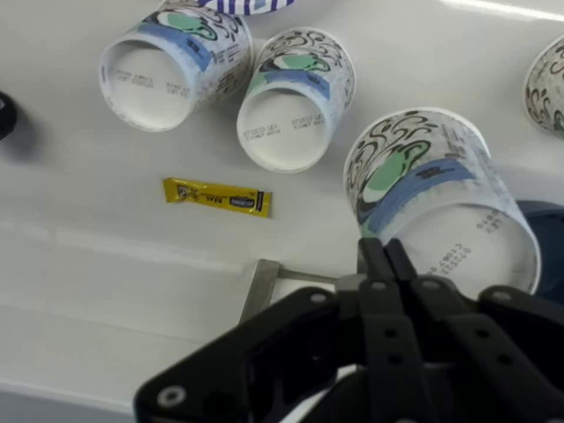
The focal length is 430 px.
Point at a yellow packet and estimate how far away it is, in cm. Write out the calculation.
Position in the image: (244, 200)
Edges: (164, 188), (269, 205)
Span in the image = sqrt((269 - 164)**2 + (205 - 188)**2) = 106 px
Physical span ~ 10.9 cm
Distance = focal length * physical span / span in the image = 430 * 10.9 / 106 = 44.2 cm
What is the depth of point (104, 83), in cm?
27.7
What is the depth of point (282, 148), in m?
0.29
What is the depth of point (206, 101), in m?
0.30
